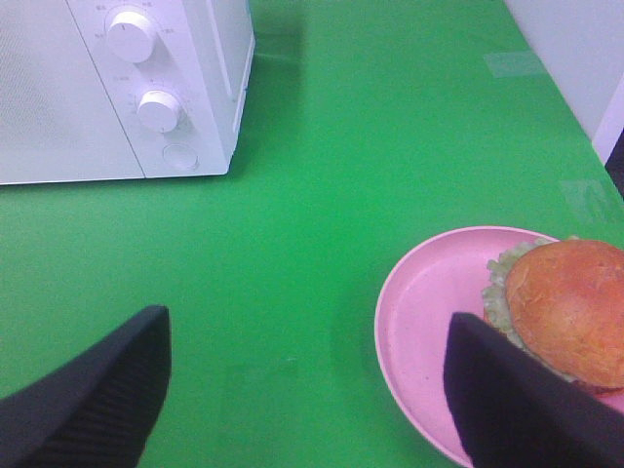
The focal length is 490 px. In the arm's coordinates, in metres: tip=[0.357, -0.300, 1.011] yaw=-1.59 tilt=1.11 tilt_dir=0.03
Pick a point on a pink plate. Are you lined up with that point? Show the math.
Pink plate: pixel (429, 292)
Spot straight below the gripper: below the picture
Gap right in the picture ~ 0.086 m
Gap up in the picture ~ 0.176 m
Picture right, in the arm's axes = (cos(yaw), sin(yaw)) = (cos(-1.59), sin(-1.59)) = (-0.019, -1.000)
Picture up, in the arm's axes = (-sin(yaw), cos(yaw)) = (1.000, -0.019)
Move = gap right * picture right + gap up * picture up = 0.086 * (-0.019, -1.000) + 0.176 * (1.000, -0.019) = (0.174, -0.089) m
New position = tip + move = (0.357, -0.300) + (0.174, -0.089) = (0.531, -0.389) m
Distance to move = sqrt(0.174**2 + (-0.089)**2) = 0.195 m
Lined up (within 0.02 m)? 0.195 >= 0.02, so no
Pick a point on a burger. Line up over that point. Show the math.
Burger: pixel (571, 308)
Spot straight below the gripper: below the picture
Gap right in the picture ~ 0.146 m
Gap up in the picture ~ 0.100 m
Picture right, in the arm's axes = (cos(yaw), sin(yaw)) = (cos(-1.59), sin(-1.59)) = (-0.019, -1.000)
Picture up, in the arm's axes = (-sin(yaw), cos(yaw)) = (1.000, -0.019)
Move = gap right * picture right + gap up * picture up = 0.146 * (-0.019, -1.000) + 0.100 * (1.000, -0.019) = (0.097, -0.148) m
New position = tip + move = (0.357, -0.300) + (0.097, -0.148) = (0.454, -0.448) m
Distance to move = sqrt(0.097**2 + (-0.148)**2) = 0.177 m
Lined up already (within 0.02 m)? 0.177 >= 0.02, so no
